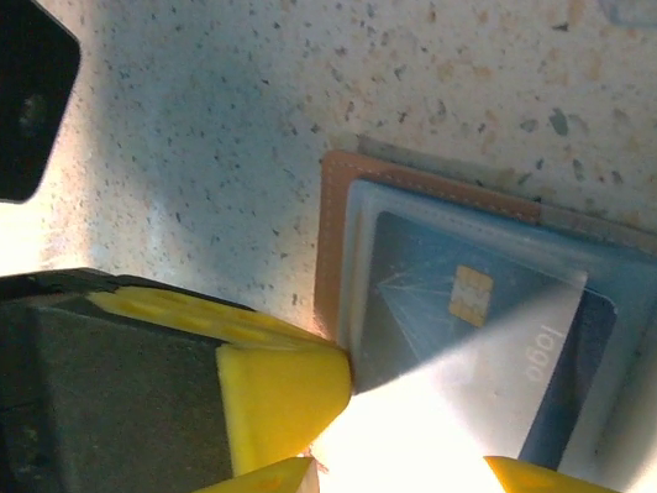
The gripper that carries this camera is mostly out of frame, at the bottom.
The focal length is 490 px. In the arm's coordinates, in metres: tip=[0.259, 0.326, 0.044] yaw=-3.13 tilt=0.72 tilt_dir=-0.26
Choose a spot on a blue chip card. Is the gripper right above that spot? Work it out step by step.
Blue chip card: pixel (488, 335)
Going straight down, the gripper lands at: (459, 434)
Gap right in the image ≈ 0.007 m
Gap up in the image ≈ 0.025 m
Image right, in the arm's axes = (cos(yaw), sin(yaw)) = (cos(-3.13), sin(-3.13)) = (-1.000, -0.012)
Image up, in the arm's axes = (-sin(yaw), cos(yaw)) = (0.012, -1.000)
Move = gap right × image right + gap up × image up = 0.007 × (-1.000, -0.012) + 0.025 × (0.012, -1.000) = (-0.007, -0.025) m
Target = tip + move = (0.259, 0.326) + (-0.007, -0.025) = (0.252, 0.301) m
Length of the move = √((-0.007)² + (-0.025)²) = 0.026 m
Lined up (within 0.02 m)? 0.026 ≥ 0.02, so no
